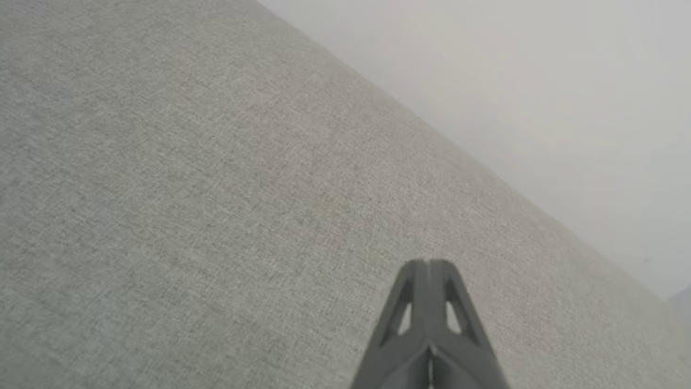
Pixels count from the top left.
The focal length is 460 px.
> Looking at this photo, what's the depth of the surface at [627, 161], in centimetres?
Close to 58.4 cm.
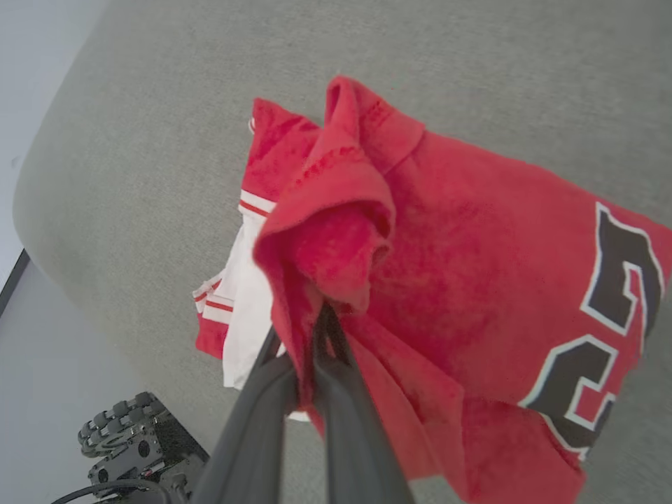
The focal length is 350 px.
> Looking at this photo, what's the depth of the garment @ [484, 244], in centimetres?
Close to 12.0 cm.
